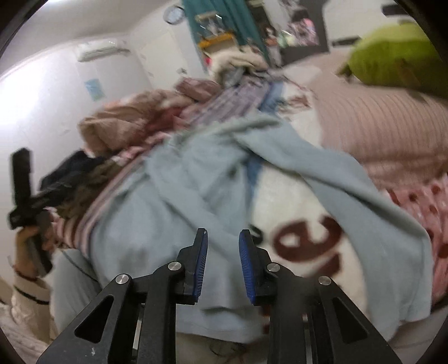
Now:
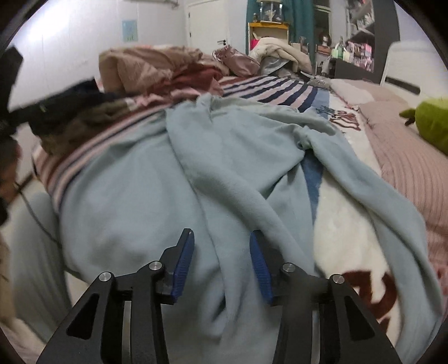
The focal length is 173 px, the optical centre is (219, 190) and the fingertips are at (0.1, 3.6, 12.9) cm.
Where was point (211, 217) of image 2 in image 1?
[180, 225]
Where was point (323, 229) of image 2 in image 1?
[261, 203]
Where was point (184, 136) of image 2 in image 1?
[159, 175]
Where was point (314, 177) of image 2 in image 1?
[255, 167]
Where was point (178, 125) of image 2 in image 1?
[154, 168]
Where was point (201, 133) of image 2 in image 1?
[170, 168]
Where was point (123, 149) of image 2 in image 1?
[122, 197]
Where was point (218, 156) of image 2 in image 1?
[181, 180]
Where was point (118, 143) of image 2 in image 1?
[117, 194]
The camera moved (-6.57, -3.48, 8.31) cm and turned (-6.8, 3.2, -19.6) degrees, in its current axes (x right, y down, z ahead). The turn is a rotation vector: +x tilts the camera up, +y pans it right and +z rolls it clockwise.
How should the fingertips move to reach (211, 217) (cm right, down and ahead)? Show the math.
In image 1: (180, 225)
Lens distortion: small
Without the rotation = (180, 225) rotated by (6.8, -3.2, 19.6) degrees = (164, 188)
Disparity in x = 164 - 211 = -47 px
Pixels from centre = 164 - 219 = -55 px
Depth = (focal length * move right - pixels from centre * move ahead) / disparity = (173 * (-6.57) - (-55) * 8.31) / (-47) = (-1136.61 - (-457.05)) / (-47) = -679.56 / (-47) = 14.5 cm
Right of the camera = (x - centre x) * depth / focal length = (211 - 219) * 14.5 / 173 = -0.7 cm
Down from the camera = (y - centre y) * depth / focal length = (217 - 190) * 14.5 / 173 = 2.3 cm
Offset = (right, down, depth) - fingertips = (-0.7, 2.3, 14.5) - (0.1, 3.6, 12.9) = (-0.8, -1.3, 1.6) cm
Between the fingers? no
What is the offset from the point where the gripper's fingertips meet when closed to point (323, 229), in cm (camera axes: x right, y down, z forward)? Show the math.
In image 1: (261, 203)
Lens distortion: too large to triangulate
Estimated depth ~ 14.7 cm
Right of the camera ~ 10.4 cm
Down from the camera ~ 3.9 cm
Offset = (right, down, depth) - fingertips = (10.4, 3.9, 14.7) - (0.1, 3.6, 12.9) = (10.3, 0.3, 1.8) cm
Between the fingers? no
